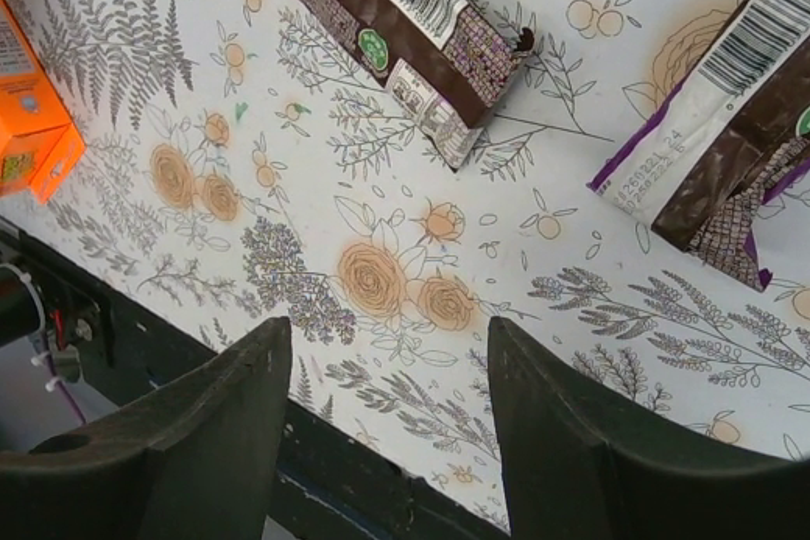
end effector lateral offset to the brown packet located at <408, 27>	Right: 0.006 m.
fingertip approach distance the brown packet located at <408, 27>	0.120 m.
